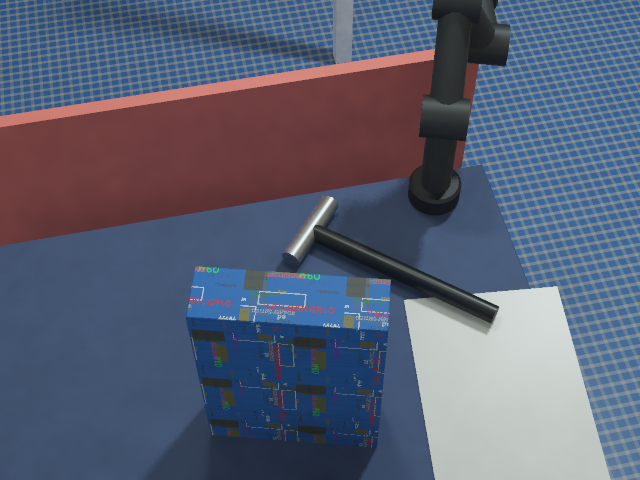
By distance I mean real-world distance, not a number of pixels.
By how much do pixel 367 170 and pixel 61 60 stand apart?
156.6 centimetres

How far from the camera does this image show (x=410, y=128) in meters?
1.55

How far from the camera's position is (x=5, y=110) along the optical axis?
2.79 metres

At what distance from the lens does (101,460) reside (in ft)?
4.06

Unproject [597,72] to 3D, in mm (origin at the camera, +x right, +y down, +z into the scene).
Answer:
(770, -465, 2861)

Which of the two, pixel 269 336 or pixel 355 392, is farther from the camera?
pixel 355 392

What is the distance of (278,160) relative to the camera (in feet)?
5.08

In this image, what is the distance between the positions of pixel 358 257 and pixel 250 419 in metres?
0.29

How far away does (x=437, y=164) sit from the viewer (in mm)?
1374

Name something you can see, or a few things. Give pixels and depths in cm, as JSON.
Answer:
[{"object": "hammer", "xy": [379, 262], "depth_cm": 137.0}]

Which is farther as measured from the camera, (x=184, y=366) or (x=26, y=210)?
(x=26, y=210)

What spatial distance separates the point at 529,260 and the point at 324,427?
1.40m

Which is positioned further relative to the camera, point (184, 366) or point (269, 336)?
point (184, 366)

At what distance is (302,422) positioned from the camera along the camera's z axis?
3.952 feet

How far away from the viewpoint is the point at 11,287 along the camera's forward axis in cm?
138.1

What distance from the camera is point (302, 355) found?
1.07 metres

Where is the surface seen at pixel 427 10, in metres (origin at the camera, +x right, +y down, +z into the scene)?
(0.314, -0.670, 3.008)

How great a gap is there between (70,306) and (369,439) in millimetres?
438
